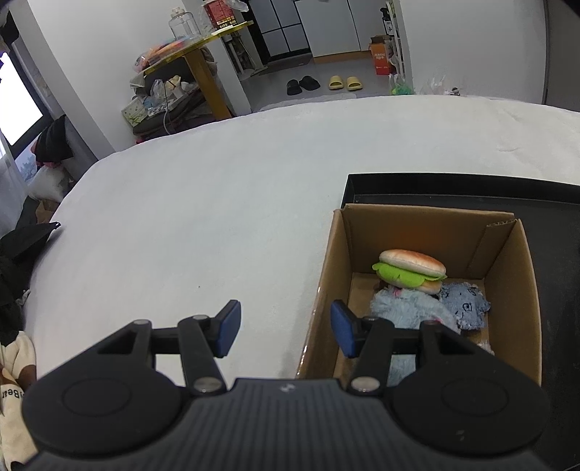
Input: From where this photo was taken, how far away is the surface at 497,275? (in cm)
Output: In this image, the depth of the surface at 497,275 is roughly 18.0cm.
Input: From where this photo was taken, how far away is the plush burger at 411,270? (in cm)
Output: In this image, the depth of the plush burger at 411,270 is roughly 18.5cm.
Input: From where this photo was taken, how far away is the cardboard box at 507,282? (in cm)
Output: In this image, the depth of the cardboard box at 507,282 is roughly 15.9cm.
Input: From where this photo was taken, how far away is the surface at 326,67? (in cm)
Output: In this image, the depth of the surface at 326,67 is roughly 211.4cm.
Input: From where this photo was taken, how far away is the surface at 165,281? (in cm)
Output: In this image, the depth of the surface at 165,281 is roughly 36.9cm.
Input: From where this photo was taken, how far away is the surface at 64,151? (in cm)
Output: In this image, the depth of the surface at 64,151 is roughly 140.7cm.
